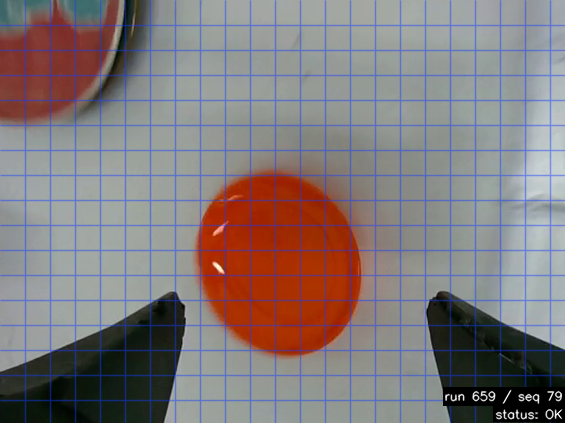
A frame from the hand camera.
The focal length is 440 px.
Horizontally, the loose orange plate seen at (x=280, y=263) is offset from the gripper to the left.
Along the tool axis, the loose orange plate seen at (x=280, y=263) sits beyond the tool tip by 14.0 cm.
